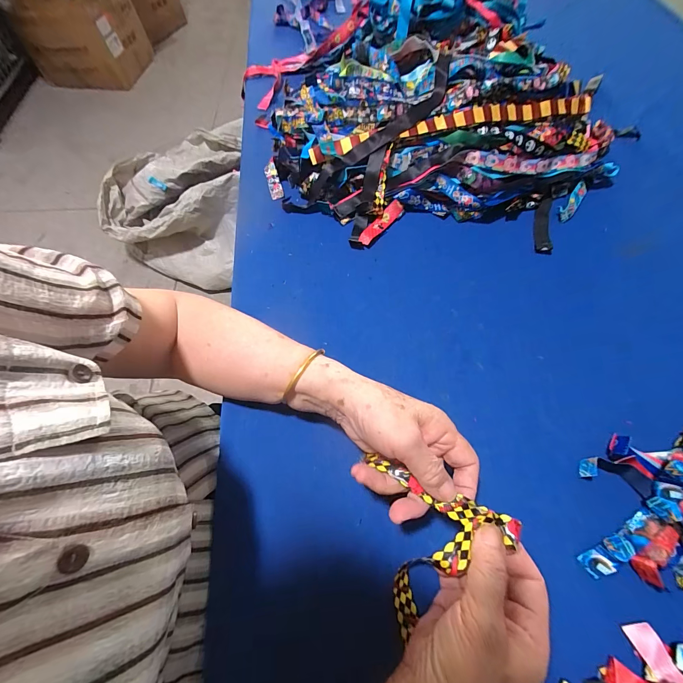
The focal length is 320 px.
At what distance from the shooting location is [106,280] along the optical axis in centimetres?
26.6

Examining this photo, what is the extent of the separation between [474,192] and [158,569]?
0.54 metres

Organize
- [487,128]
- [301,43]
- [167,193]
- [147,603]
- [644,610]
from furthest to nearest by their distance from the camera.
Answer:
[167,193] → [301,43] → [487,128] → [644,610] → [147,603]

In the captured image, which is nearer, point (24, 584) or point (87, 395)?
point (24, 584)

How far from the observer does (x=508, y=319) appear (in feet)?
1.34

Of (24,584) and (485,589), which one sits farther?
(485,589)

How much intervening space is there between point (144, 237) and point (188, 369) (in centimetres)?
109.3

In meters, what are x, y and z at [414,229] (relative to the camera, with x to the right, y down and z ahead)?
(0.108, -0.166, 0.473)

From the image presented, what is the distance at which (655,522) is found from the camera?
0.980 feet

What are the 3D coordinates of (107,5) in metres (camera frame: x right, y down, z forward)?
(-1.190, -1.712, 1.626)

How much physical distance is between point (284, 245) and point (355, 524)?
1.195 ft

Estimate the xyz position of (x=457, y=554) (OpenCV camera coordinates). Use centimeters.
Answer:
(8.9, 16.4, 24.5)

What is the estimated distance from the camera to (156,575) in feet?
0.61

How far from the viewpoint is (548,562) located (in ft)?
0.98

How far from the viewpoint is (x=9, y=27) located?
1546mm

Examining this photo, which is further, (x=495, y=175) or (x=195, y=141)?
(x=195, y=141)

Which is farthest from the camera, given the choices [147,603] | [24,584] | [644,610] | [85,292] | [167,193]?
[167,193]

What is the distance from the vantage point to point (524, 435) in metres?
0.34

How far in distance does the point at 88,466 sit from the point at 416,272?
39.4cm

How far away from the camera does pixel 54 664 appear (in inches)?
5.71

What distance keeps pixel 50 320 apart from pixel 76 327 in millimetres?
18

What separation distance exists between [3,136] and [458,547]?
2697 millimetres

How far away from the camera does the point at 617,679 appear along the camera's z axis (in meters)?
0.25
